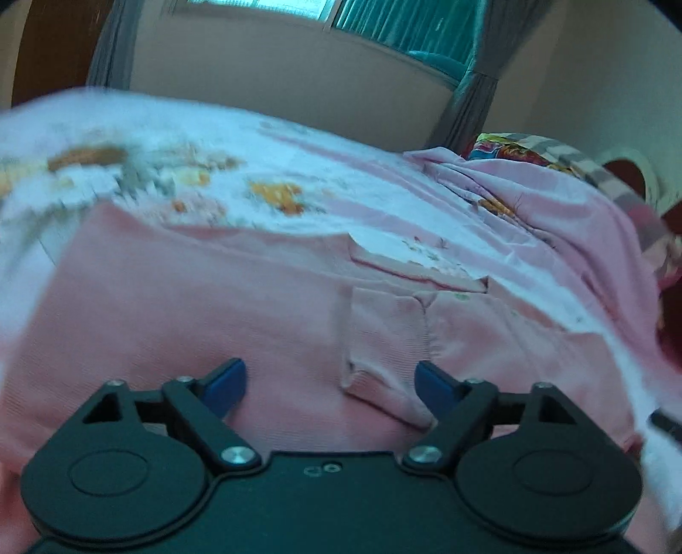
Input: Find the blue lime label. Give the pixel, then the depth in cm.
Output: not in frame
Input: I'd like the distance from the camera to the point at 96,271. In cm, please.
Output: 14.5 cm
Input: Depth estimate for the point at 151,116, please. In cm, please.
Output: 49.1 cm
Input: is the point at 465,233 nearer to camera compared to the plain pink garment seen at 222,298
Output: no
